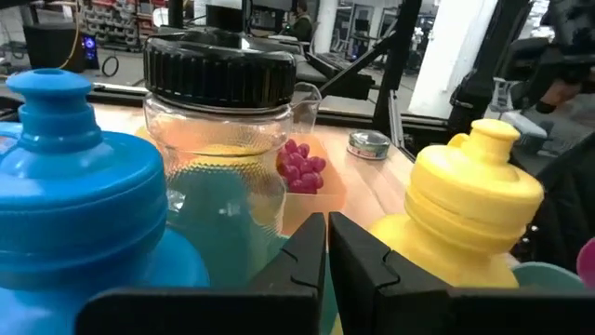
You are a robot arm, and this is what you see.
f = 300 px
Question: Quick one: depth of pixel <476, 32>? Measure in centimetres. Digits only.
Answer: 404.4

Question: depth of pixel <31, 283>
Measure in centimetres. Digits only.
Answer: 7.5

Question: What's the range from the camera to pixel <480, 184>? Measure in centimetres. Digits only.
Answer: 11.3

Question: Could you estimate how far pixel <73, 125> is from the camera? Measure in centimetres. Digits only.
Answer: 7.5

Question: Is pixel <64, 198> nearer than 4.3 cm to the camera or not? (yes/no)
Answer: no

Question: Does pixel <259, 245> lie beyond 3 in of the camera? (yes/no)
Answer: yes

